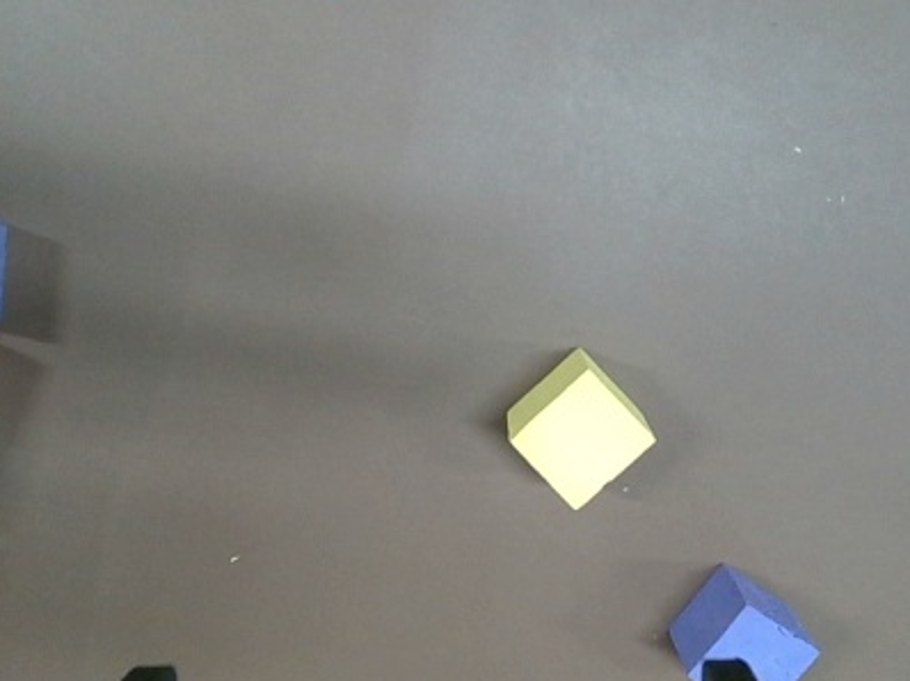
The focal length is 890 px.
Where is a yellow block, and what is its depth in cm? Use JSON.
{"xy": [579, 428], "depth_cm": 50.2}
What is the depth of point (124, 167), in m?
0.526
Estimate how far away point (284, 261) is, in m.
0.540
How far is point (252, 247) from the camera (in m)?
0.538
